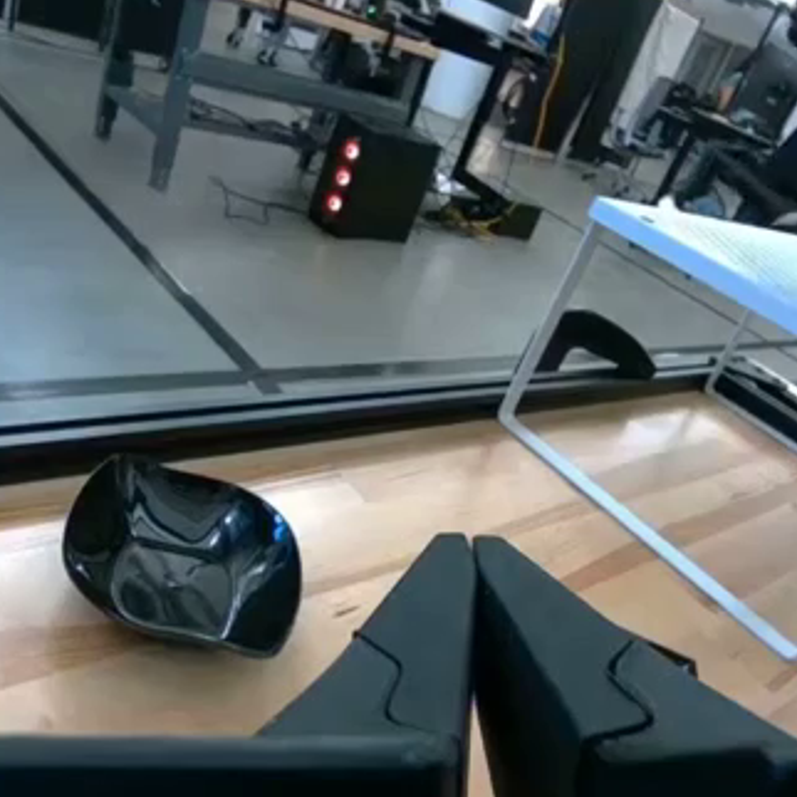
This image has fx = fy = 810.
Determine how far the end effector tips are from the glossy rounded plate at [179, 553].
8.3in
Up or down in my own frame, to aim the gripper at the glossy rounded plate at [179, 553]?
down
